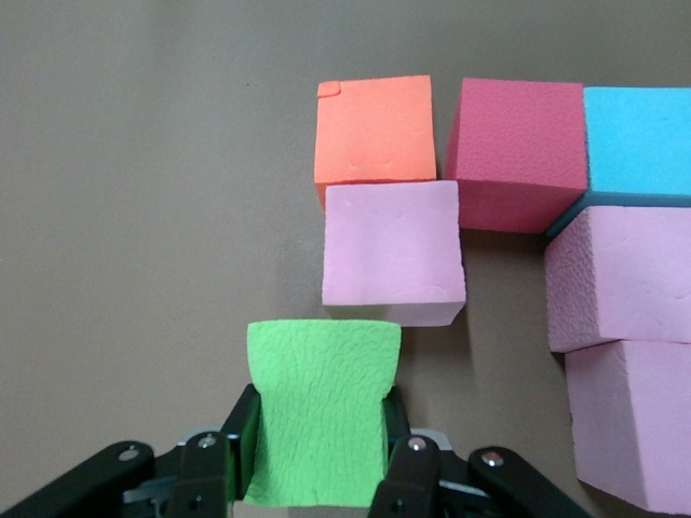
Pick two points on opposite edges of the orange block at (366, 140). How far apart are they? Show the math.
Physical size ≈ 5.8 cm
Edges: (315, 144), (432, 137)
Apparent size = √((432 − 315)² + (144 − 137)²) = 117 px
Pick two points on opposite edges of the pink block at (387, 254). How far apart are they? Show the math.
Physical size ≈ 6.1 cm
Edges: (325, 254), (460, 254)
Apparent size = 460 − 325 = 135 px
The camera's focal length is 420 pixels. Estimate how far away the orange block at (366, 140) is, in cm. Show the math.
Depth = focal length × physical size / apparent size = 420 × 5.8 / 117 = 20.8 cm
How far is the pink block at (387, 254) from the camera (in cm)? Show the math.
Depth = focal length × physical size / apparent size = 420 × 6.1 / 135 = 19.0 cm
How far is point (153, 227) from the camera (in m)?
0.271
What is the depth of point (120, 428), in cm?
23.3
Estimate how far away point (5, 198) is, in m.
0.287
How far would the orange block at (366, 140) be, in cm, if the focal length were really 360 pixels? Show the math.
Depth = focal length × physical size / apparent size = 360 × 5.8 / 117 = 17.8 cm
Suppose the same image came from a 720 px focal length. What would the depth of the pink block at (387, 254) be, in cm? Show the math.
Depth = focal length × physical size / apparent size = 720 × 6.1 / 135 = 32.5 cm
